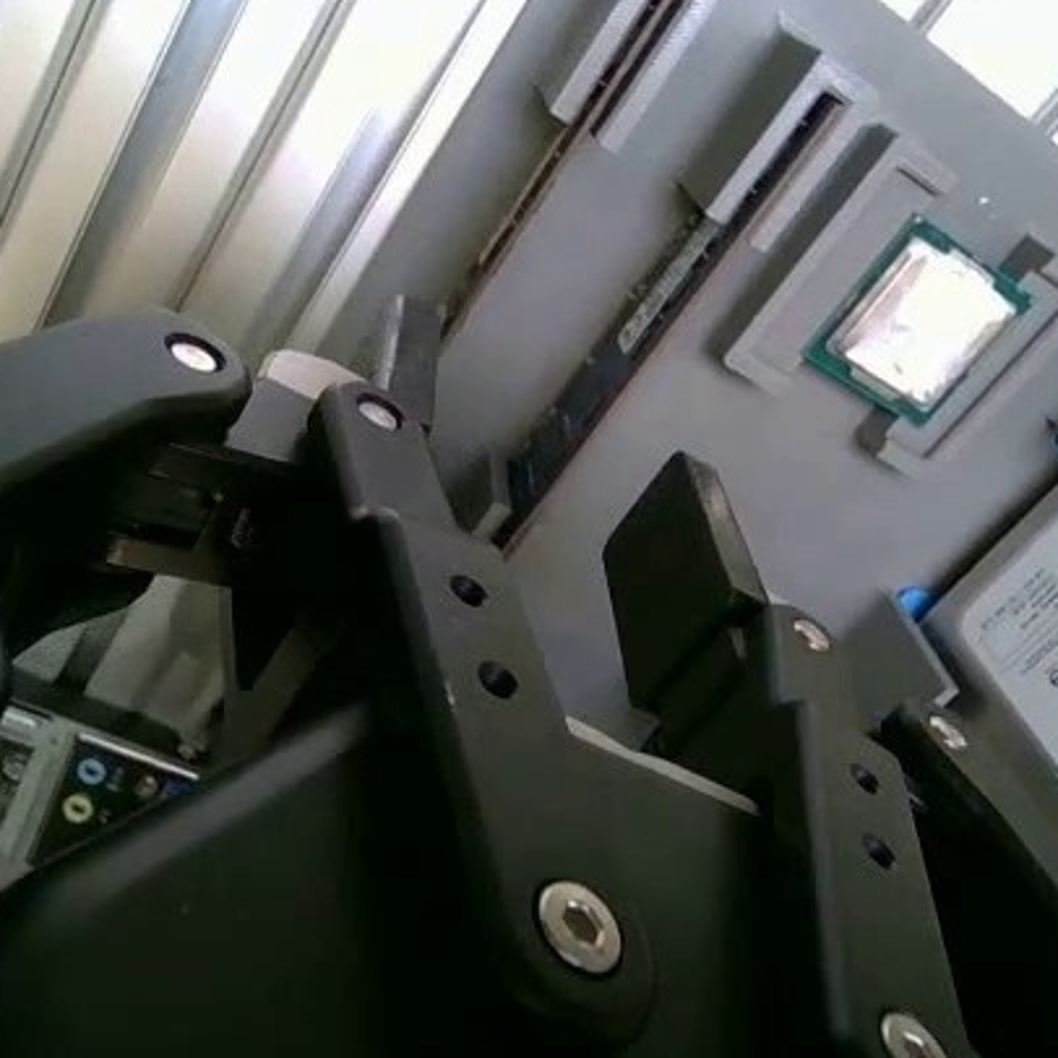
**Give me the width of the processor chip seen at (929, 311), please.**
Around 1.4 inches, I'd say.

